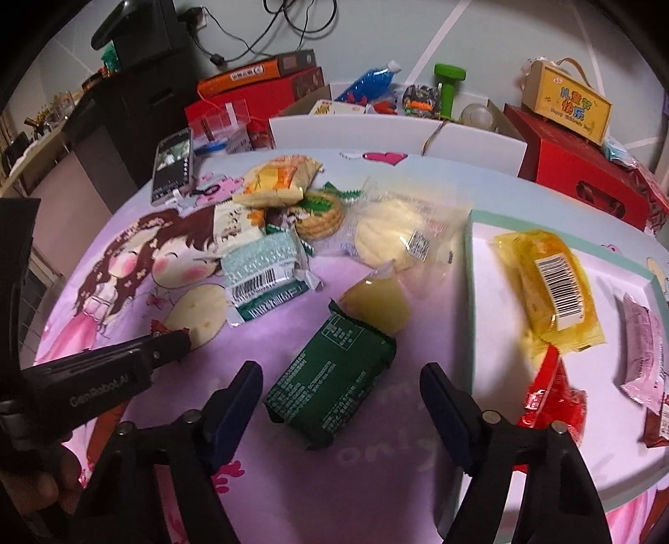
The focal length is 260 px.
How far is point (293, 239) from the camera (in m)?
0.186
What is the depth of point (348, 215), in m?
0.211
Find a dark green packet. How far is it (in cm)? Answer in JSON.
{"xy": [330, 381], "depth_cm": 13.1}
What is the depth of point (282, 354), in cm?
16.4
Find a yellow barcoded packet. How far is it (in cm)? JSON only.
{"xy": [548, 288], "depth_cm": 12.1}
